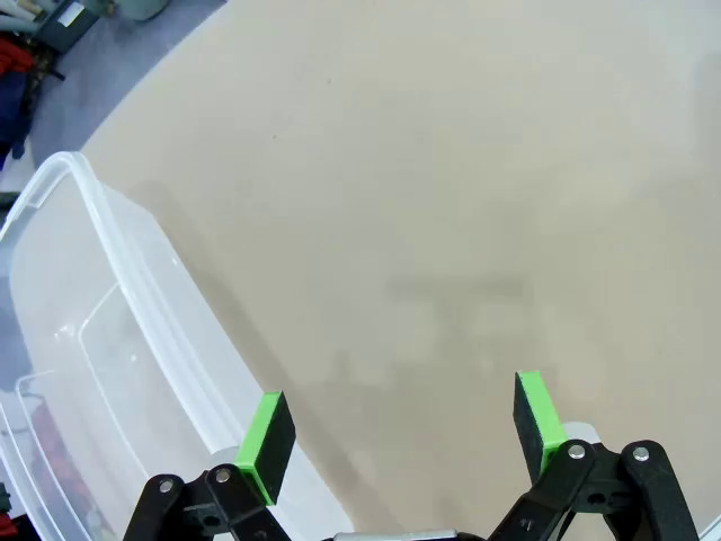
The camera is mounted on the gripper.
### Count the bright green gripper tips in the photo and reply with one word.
Two

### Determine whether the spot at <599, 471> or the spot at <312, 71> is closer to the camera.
the spot at <599, 471>

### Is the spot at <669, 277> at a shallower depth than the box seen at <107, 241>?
no

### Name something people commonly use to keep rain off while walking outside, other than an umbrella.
A raincoat

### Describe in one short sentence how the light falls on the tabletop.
The tabletop is lit fairly evenly, with soft, faint shadows.

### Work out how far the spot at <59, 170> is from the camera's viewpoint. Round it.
21cm

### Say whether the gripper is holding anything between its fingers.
No, it's empty.

